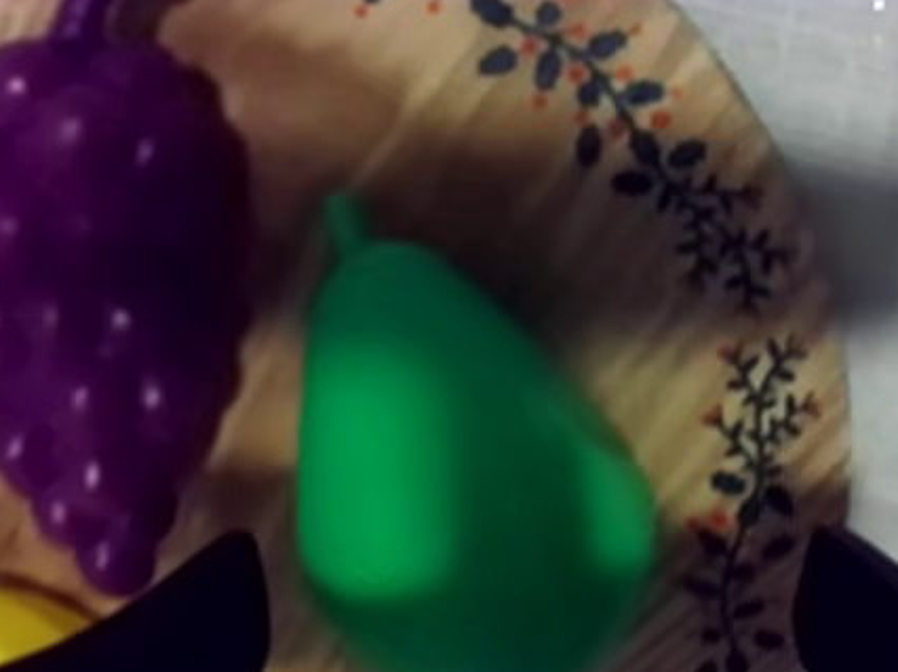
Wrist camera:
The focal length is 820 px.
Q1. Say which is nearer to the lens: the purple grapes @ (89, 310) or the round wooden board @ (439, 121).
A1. The purple grapes.

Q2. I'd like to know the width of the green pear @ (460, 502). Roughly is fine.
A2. 7 centimeters.

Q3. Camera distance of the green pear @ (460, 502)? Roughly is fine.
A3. 12 centimeters.

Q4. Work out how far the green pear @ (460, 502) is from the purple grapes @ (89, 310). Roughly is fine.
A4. 7 centimeters.

